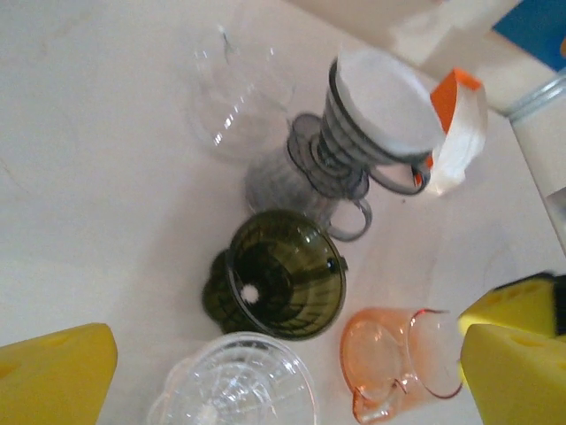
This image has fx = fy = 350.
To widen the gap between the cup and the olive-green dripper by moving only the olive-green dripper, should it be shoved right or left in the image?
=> left
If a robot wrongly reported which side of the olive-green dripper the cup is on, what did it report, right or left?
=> left
